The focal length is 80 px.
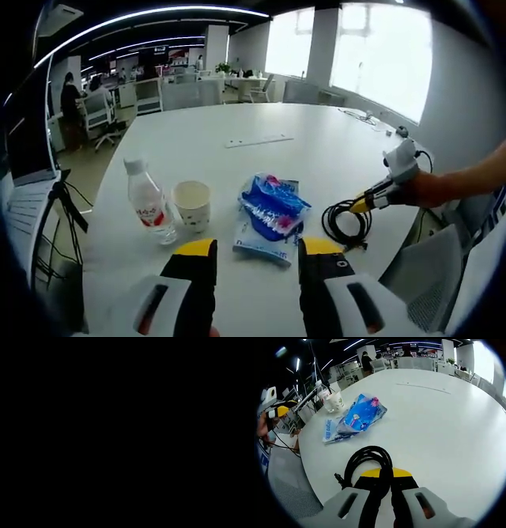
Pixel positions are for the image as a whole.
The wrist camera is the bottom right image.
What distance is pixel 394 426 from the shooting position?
0.21 m

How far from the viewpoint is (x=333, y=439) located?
0.694 ft

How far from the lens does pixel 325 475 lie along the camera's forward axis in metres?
0.15

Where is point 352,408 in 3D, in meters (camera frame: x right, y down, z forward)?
(-0.092, -0.068, 0.230)

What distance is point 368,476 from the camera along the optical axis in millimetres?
81

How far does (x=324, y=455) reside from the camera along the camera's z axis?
191 mm

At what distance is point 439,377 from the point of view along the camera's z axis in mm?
455

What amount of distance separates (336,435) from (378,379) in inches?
20.83

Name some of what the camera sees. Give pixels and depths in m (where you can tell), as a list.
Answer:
- cable (368, 457)
- bag (361, 411): 0.232 m

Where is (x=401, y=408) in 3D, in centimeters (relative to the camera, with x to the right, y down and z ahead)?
(5.4, -7.2, 25.1)

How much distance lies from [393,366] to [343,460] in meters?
4.79

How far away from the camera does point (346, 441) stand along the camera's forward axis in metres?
0.21

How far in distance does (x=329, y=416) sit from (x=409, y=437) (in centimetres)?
36.3

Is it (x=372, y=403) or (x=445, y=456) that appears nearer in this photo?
(x=445, y=456)

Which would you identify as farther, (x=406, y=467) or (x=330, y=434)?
(x=330, y=434)

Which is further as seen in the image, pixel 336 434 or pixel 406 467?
pixel 336 434

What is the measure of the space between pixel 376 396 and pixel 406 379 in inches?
10.53

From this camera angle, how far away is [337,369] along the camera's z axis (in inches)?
132.72
